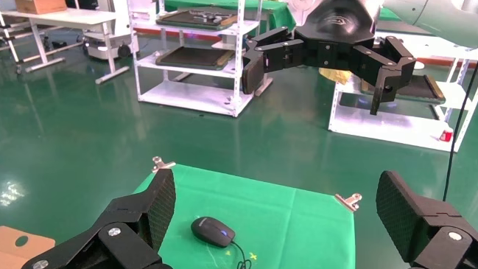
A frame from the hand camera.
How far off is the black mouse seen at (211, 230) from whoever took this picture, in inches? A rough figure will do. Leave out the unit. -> 27
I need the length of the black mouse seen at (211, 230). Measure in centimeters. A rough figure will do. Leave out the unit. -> 9
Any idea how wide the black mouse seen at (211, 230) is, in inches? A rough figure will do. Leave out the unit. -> 2
